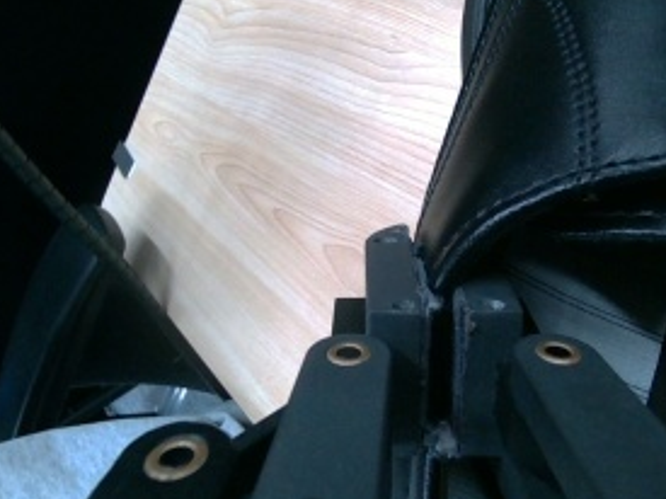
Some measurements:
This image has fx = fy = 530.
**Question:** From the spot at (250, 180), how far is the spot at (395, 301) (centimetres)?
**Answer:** Just about 33.2 cm.

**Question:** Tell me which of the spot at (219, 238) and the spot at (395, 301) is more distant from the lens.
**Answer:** I'd go with the spot at (219, 238).

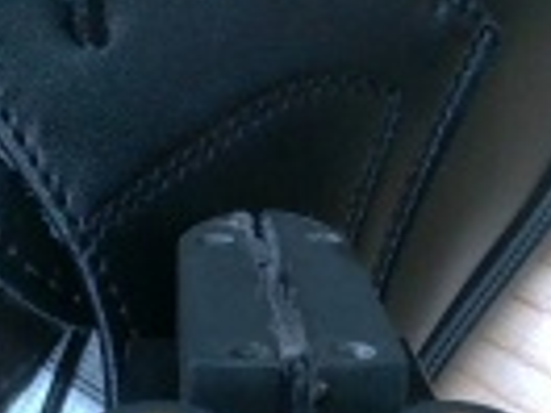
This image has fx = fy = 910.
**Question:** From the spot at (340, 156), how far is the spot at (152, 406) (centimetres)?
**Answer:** Just about 5.7 cm.

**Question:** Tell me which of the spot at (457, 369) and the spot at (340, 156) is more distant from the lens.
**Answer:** I'd go with the spot at (457, 369).

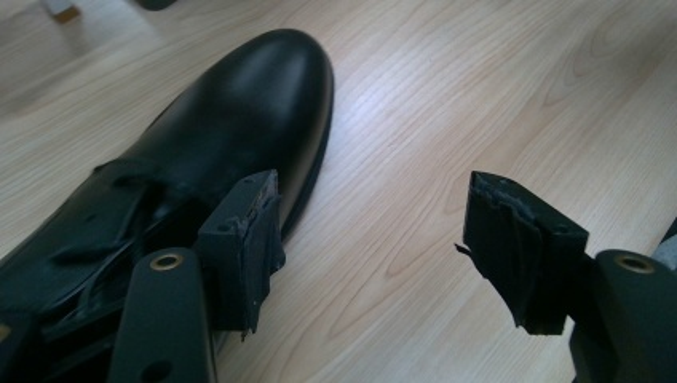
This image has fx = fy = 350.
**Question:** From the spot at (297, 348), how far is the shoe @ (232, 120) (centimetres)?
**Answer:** Just about 12.9 cm.

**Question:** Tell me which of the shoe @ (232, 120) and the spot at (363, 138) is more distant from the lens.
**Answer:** I'd go with the spot at (363, 138).

